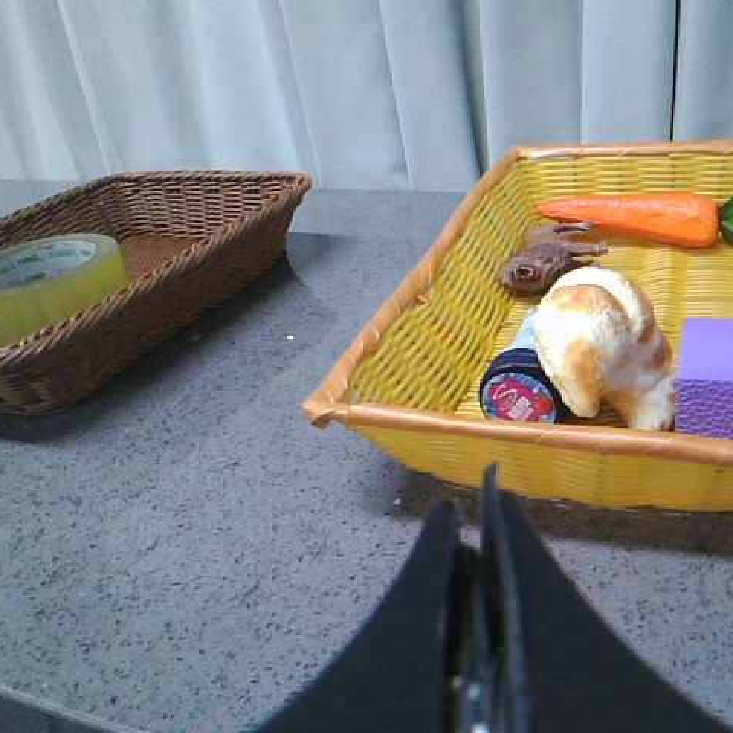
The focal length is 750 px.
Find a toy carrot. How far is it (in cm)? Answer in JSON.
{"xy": [672, 217], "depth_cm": 56.2}
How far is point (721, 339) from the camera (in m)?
0.351
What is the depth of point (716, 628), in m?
0.297
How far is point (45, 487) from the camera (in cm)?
41.6
